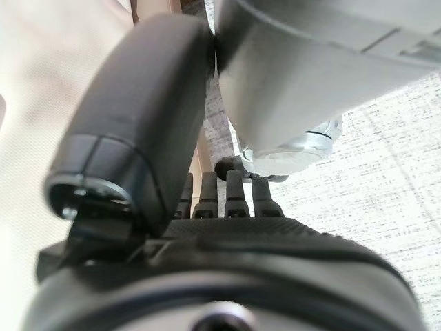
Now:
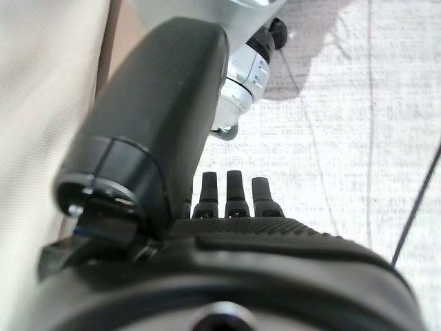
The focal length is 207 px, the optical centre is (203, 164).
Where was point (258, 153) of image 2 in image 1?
[320, 186]
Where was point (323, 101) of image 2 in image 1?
[376, 112]
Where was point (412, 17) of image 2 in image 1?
out of view
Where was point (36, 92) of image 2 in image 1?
hidden
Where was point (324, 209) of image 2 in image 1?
[420, 228]
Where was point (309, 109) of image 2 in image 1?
[363, 124]
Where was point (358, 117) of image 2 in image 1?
[423, 117]
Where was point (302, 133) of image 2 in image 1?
[363, 152]
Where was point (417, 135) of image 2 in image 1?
out of view
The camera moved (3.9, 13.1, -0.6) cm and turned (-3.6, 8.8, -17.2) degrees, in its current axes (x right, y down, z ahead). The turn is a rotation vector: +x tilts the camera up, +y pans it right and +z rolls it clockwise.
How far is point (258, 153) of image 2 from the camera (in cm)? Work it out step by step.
In image 1: (320, 186)
Lens distortion: small
Corrected for the turn = (320, 186) rotated by (3.6, -8.8, 17.2) degrees = (272, 199)
Disparity in y = 199 - 153 = 46 px
Pixels from centre = 199 - 164 = 35 px
Depth = (focal length * move down - pixels from centre * move ahead) / disparity = (207 * 13.1 - 35 * (-0.6)) / 46 = (2711.7 - (-21)) / 46 = 2732.7 / 46 = 59.4 cm
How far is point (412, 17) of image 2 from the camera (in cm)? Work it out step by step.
In image 1: out of view, so can't triangulate
Estimated depth: about 55.2 cm
